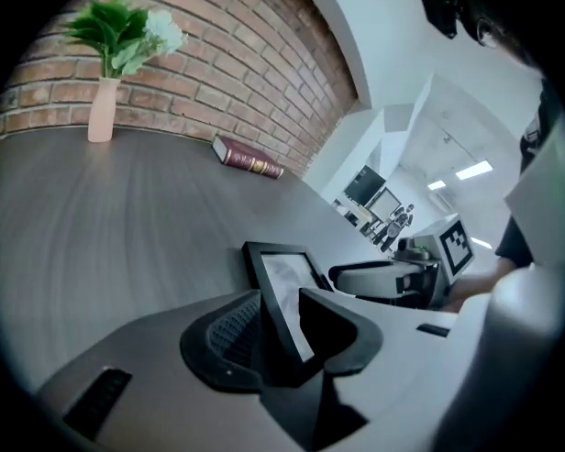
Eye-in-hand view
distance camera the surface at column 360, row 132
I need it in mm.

748 mm

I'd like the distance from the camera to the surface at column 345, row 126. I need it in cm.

79.6 cm

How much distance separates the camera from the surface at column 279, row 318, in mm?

122 mm

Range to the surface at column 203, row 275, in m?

0.119 m

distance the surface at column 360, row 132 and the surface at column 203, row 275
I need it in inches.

43.2 in

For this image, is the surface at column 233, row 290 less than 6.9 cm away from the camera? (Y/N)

N

